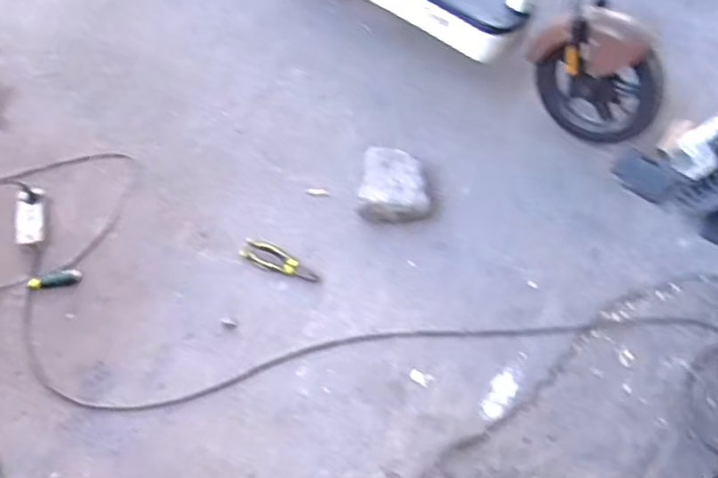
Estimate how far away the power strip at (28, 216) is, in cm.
166.0
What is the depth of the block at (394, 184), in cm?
175.5
